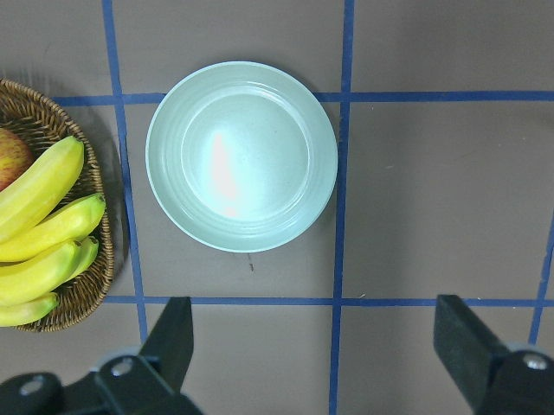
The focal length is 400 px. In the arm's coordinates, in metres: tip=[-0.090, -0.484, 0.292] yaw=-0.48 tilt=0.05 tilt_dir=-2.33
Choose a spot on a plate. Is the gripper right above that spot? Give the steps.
Plate: pixel (241, 143)
Where the gripper would land: (304, 175)
Offset right in the image ~ -0.067 m
Offset up in the image ~ 0.035 m
Image right, in the arm's axes = (cos(yaw), sin(yaw)) = (cos(-0.48), sin(-0.48)) = (0.887, -0.462)
Image up, in the arm's axes = (-sin(yaw), cos(yaw)) = (0.462, 0.887)
Move = offset right * image right + offset up * image up = -0.067 * (0.887, -0.462) + 0.035 * (0.462, 0.887) = (-0.043, 0.062) m
New position = tip + move = (-0.090, -0.484) + (-0.043, 0.062) = (-0.133, -0.422) m
Length of the move = sqrt((-0.043)**2 + 0.062**2) = 0.075 m
Lined up (within 0.02 m)? 0.075 >= 0.02, so no
